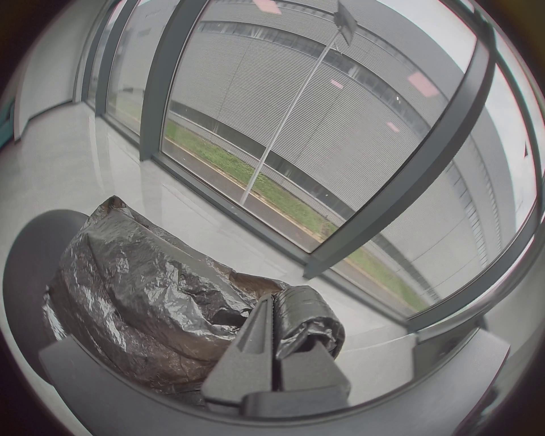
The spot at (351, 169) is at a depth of 61 cm.
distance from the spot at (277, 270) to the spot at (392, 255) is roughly 74 cm
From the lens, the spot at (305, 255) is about 93 cm away.
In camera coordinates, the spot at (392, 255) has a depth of 76 cm.
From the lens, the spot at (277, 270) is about 81 cm away.
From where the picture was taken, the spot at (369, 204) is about 66 cm away.
